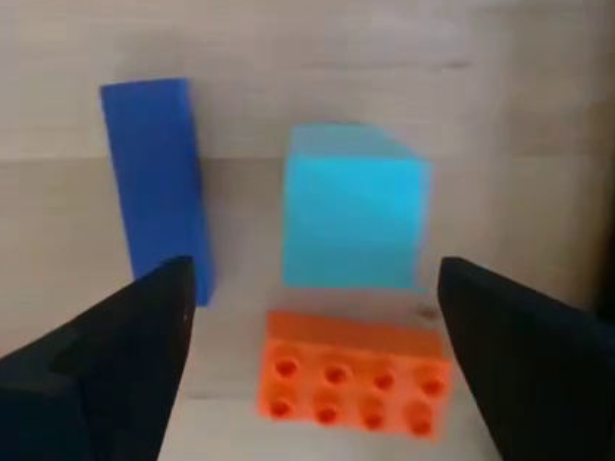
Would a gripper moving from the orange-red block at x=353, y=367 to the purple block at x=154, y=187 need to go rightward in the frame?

no

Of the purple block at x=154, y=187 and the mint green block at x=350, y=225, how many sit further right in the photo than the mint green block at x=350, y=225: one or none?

none

